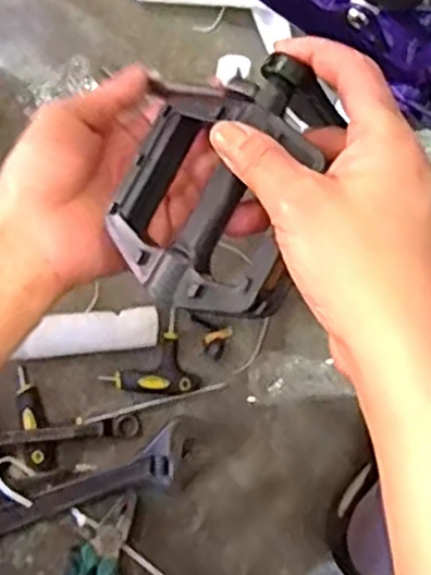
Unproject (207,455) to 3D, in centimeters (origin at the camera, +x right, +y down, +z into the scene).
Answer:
(-0.8, 16.3, 78.9)

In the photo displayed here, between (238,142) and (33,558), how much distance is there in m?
0.590

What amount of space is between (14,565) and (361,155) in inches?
25.00

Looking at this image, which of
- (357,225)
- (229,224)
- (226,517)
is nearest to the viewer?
(357,225)

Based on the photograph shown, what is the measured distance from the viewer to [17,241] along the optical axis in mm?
384

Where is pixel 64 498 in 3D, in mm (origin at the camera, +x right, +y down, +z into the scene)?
(-148, 203, 792)

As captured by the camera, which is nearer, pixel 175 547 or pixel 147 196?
pixel 147 196

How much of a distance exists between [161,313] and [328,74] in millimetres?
485

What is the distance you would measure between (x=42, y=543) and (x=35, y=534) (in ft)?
0.039

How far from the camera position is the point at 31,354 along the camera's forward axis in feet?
2.558

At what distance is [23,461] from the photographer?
787mm

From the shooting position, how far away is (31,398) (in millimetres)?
795

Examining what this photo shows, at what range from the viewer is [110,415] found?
797 millimetres

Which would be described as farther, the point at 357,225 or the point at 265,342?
the point at 265,342

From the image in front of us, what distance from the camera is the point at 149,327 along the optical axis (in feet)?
2.599

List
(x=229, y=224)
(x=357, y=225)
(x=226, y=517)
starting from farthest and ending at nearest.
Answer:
(x=226, y=517), (x=229, y=224), (x=357, y=225)

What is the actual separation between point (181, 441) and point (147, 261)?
0.456 m

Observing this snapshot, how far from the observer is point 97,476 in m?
0.795

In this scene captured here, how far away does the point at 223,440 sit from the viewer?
2.593 ft

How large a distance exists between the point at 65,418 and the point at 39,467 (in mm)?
52

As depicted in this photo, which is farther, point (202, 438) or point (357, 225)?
point (202, 438)

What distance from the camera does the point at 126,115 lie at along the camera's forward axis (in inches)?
17.45

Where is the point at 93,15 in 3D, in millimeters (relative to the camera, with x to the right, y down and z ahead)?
(-140, -309, 841)
